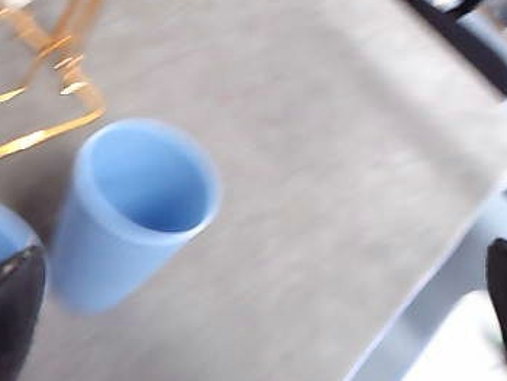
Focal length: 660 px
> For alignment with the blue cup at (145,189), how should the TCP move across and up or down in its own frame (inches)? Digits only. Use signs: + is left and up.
+3.1, -4.5
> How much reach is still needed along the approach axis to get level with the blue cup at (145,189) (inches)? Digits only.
10.7
